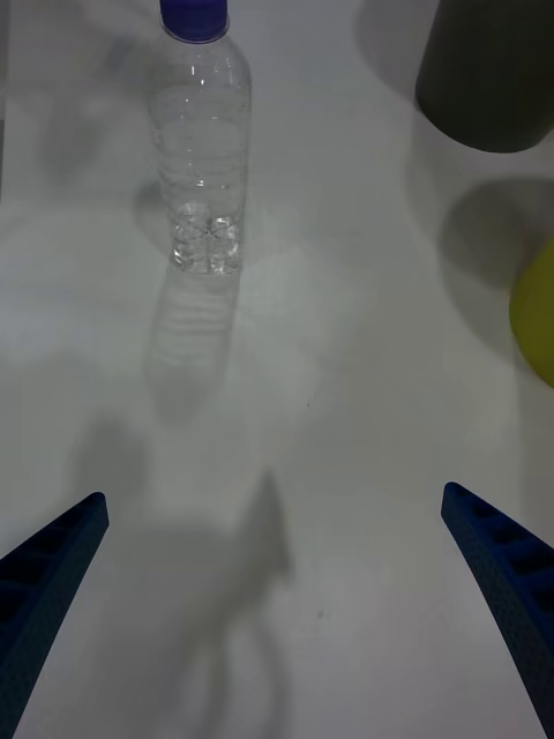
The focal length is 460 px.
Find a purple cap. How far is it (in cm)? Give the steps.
Location: (196, 21)
Opposite edges: (163, 21), (227, 21)
Size in pixels = 227 - 163 = 64 px
Real size ~ 3.0 cm
Distance from the camera = focal length * real size / size in pixels = 460 * 3.0 / 64 = 21.6 cm
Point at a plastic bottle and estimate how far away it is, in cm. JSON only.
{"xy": [199, 98], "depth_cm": 23.1}
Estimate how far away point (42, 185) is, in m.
0.40
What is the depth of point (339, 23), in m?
0.52
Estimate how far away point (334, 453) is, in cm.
33.6
